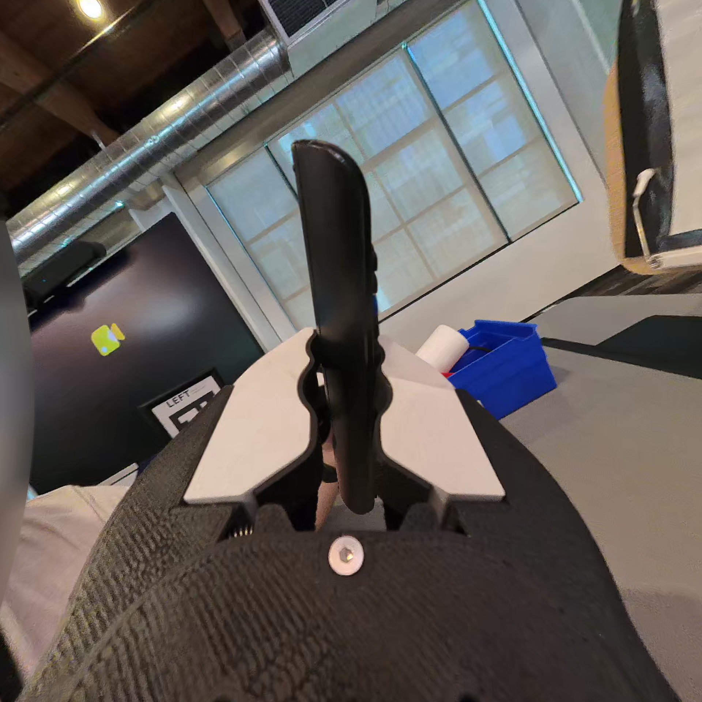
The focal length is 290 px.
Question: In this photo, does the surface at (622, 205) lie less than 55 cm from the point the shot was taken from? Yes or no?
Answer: yes

